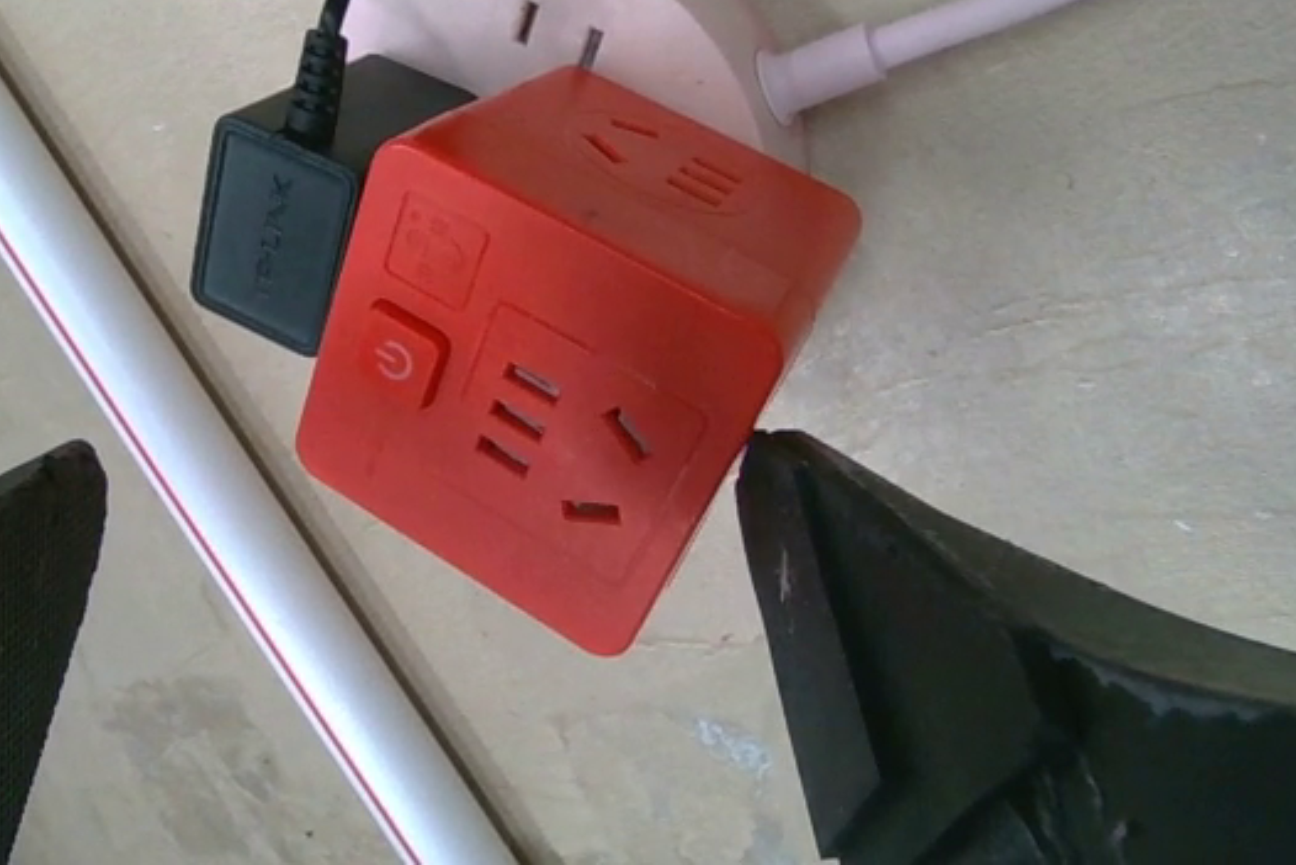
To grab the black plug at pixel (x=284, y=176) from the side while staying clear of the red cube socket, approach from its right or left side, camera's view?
left
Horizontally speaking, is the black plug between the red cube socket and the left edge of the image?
yes
